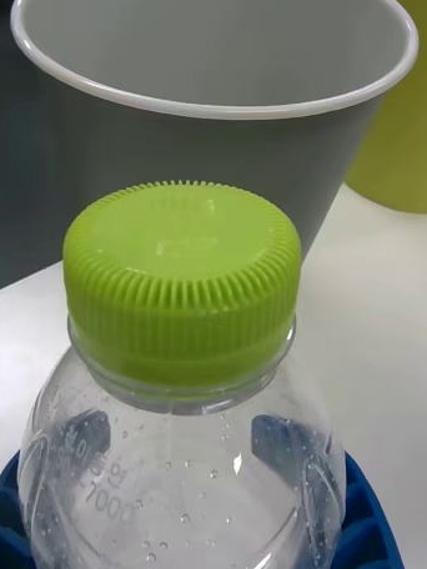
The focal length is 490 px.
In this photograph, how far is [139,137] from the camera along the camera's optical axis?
0.208m

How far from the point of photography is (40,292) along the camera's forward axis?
0.410 m

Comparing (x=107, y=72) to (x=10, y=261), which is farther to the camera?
(x=10, y=261)

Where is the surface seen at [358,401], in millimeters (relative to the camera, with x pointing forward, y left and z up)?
(373, -107, -86)

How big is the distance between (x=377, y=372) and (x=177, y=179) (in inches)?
9.77

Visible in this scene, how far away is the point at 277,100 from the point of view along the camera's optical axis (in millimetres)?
373

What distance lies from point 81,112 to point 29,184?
1.498 m

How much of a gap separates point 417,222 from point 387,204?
0.035 m

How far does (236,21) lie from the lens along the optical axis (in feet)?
1.133

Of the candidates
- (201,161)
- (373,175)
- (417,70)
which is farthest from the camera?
(373,175)

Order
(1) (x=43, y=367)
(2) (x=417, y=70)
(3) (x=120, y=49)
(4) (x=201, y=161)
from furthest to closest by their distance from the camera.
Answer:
(2) (x=417, y=70)
(1) (x=43, y=367)
(3) (x=120, y=49)
(4) (x=201, y=161)

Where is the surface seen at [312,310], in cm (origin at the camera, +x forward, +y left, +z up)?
(42.3, -8.4, -2.1)

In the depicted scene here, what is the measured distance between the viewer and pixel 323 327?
41.2 centimetres

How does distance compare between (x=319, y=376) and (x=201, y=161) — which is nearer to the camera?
(x=201, y=161)

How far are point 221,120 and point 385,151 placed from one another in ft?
1.088

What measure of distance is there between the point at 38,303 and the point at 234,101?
0.231m

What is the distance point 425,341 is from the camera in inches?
16.28

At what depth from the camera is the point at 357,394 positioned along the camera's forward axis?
0.376 m

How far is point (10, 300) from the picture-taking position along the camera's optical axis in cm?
40.3

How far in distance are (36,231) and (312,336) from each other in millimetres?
1237

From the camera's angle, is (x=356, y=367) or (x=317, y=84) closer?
(x=317, y=84)

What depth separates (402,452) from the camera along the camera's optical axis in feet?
1.151

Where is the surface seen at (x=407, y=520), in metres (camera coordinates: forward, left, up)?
(0.322, -0.123, -0.151)
